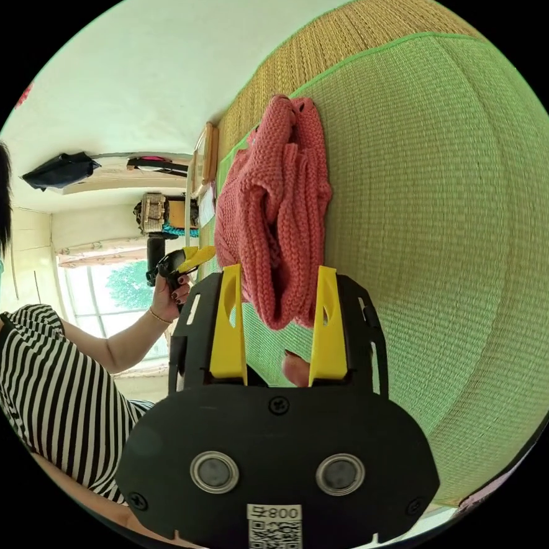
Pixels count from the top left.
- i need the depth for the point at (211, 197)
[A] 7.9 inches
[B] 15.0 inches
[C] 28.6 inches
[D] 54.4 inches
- C
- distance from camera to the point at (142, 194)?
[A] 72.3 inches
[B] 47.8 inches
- A
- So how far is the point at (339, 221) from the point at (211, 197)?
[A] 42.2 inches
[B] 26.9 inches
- B
